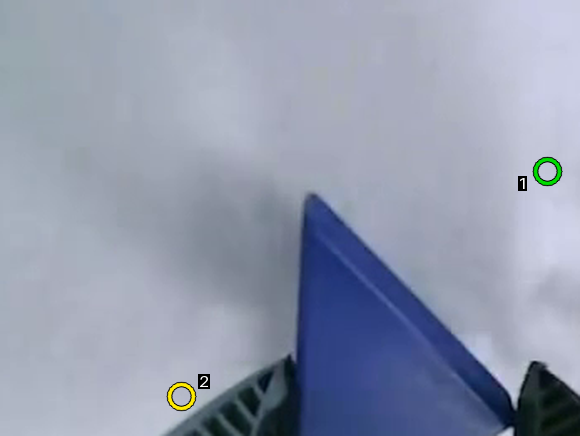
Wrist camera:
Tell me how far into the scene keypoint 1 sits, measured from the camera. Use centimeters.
11.7 centimetres.
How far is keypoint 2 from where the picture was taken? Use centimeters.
13.5 centimetres.
